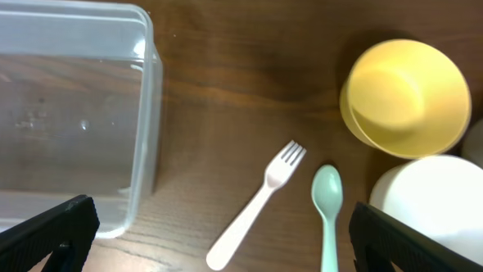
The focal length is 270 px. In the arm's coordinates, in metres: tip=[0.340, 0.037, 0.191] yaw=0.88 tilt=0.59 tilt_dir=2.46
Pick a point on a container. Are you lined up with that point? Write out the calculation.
Container: at (60, 63)
Where the gripper would land: (221, 185)
Gap right in the image ≈ -0.192 m
Gap up in the image ≈ 0.140 m
Image right, in the arm's axes = (cos(yaw), sin(yaw)) = (cos(0.88), sin(0.88)) = (0.637, 0.771)
Image up, in the arm's axes = (-sin(yaw), cos(yaw)) = (-0.771, 0.637)
Move = gap right · image right + gap up · image up = -0.192 · (0.637, 0.771) + 0.140 · (-0.771, 0.637) = (-0.230, -0.059) m
Target = tip + move = (0.340, 0.037) + (-0.230, -0.059) = (0.110, -0.022) m
Length of the move = √((-0.230)² + (-0.059)²) = 0.237 m
Lined up (within 0.02 m)? 0.237 ≥ 0.02, so no
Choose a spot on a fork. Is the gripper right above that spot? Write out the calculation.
Fork: at (282, 165)
Where the gripper would land: (221, 185)
Gap right in the image ≈ 0.067 m
Gap up in the image ≈ 0.022 m
Image right, in the arm's axes = (cos(yaw), sin(yaw)) = (cos(0.88), sin(0.88)) = (0.637, 0.771)
Image up, in the arm's axes = (-sin(yaw), cos(yaw)) = (-0.771, 0.637)
Move = gap right · image right + gap up · image up = 0.067 · (0.637, 0.771) + 0.022 · (-0.771, 0.637) = (0.026, 0.066) m
Target = tip + move = (0.340, 0.037) + (0.026, 0.066) = (0.366, 0.103) m
Length of the move = √(0.026² + 0.066²) = 0.071 m
Lined up (within 0.02 m)? 0.071 ≥ 0.02, so no
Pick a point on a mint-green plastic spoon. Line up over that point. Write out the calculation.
Mint-green plastic spoon: at (326, 188)
Where the gripper would land: (221, 185)
Gap right in the image ≈ 0.113 m
Gap up in the image ≈ -0.003 m
Image right, in the arm's axes = (cos(yaw), sin(yaw)) = (cos(0.88), sin(0.88)) = (0.637, 0.771)
Image up, in the arm's axes = (-sin(yaw), cos(yaw)) = (-0.771, 0.637)
Move = gap right · image right + gap up · image up = 0.113 · (0.637, 0.771) + (-0.003) · (-0.771, 0.637) = (0.074, 0.085) m
Target = tip + move = (0.340, 0.037) + (0.074, 0.085) = (0.414, 0.122) m
Length of the move = √(0.074² + 0.085²) = 0.113 m
Lined up before the move (within 0.02 m)? 0.113 ≥ 0.02, so no
